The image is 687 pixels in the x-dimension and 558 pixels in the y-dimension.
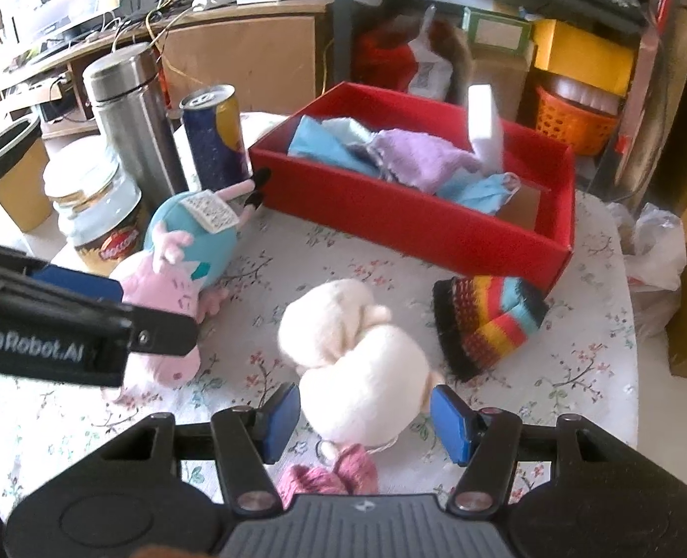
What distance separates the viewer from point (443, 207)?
262 mm

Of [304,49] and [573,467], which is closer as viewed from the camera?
[573,467]

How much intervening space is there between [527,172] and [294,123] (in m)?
0.266

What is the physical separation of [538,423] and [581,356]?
7.5cm

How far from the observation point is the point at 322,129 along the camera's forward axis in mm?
305

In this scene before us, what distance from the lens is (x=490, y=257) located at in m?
0.272

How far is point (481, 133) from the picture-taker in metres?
0.283

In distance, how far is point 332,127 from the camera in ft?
1.198

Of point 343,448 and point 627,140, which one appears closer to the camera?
point 343,448

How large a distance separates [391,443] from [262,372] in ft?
0.346

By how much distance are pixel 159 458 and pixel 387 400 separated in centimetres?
14.9

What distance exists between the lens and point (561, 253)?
23.4 centimetres

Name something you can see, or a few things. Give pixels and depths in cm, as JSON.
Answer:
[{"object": "cream plush", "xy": [357, 348], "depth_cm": 20.8}, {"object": "red box", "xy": [401, 215], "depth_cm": 28.9}]

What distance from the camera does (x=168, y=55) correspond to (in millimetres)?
701

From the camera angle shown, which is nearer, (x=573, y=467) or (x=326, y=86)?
(x=573, y=467)

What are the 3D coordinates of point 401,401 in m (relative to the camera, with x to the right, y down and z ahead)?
(0.032, 0.068, 0.195)

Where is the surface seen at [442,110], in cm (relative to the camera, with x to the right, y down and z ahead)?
(10.9, -19.4, 38.2)

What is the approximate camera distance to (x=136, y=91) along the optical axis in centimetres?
23.5
